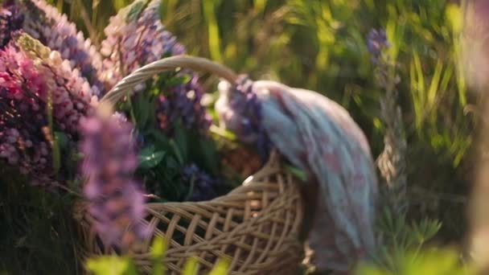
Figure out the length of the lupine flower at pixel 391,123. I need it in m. 0.35 meters
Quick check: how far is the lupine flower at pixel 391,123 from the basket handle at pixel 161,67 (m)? 0.45 meters
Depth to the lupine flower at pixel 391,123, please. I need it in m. 2.37 meters
